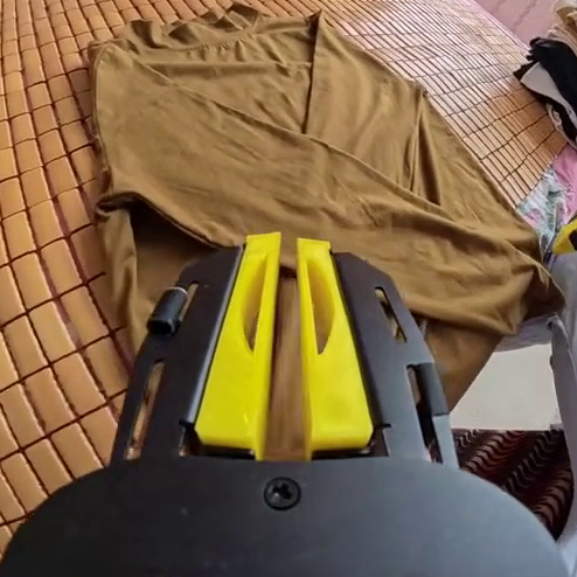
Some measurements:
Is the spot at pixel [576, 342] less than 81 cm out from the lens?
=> Yes
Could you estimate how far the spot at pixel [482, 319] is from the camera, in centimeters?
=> Approx. 30.8 cm
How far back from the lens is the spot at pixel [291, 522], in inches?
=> Approx. 1.9 in
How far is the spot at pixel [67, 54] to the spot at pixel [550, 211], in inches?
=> Approx. 29.6 in
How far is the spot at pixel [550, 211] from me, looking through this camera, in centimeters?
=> Approx. 43.7 cm
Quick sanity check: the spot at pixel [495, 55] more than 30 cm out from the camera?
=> Yes
